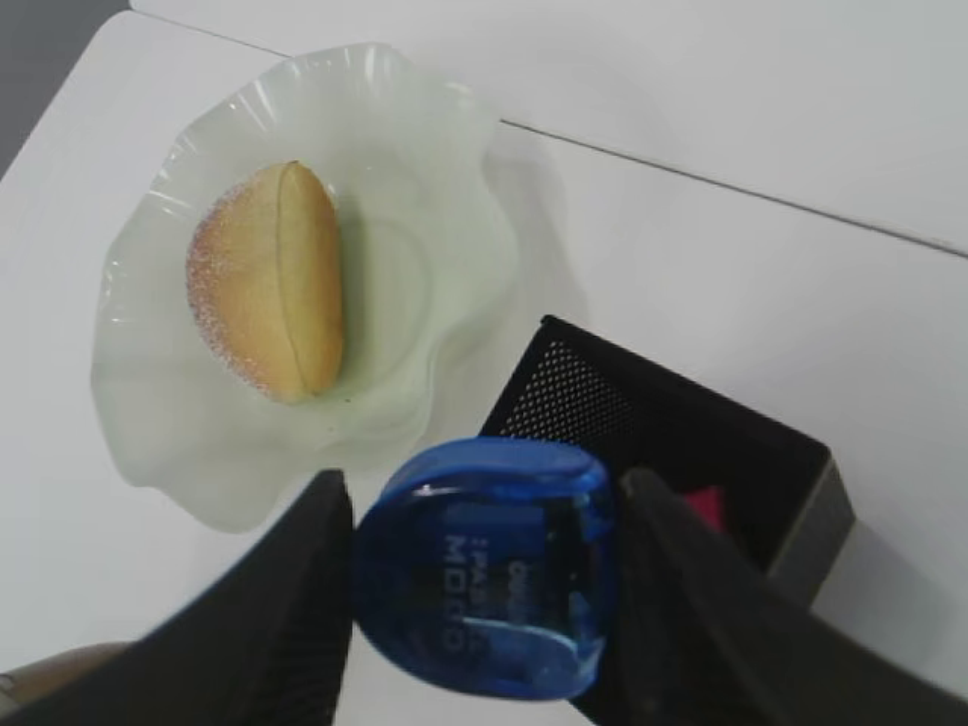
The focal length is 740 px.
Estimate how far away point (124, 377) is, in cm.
34.9
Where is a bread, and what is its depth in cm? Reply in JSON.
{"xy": [274, 279], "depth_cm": 31.5}
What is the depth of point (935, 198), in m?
0.255
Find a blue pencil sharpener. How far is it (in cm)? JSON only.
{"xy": [487, 564], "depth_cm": 10.2}
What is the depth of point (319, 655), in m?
0.088
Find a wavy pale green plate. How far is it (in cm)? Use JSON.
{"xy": [440, 182], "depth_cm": 34.0}
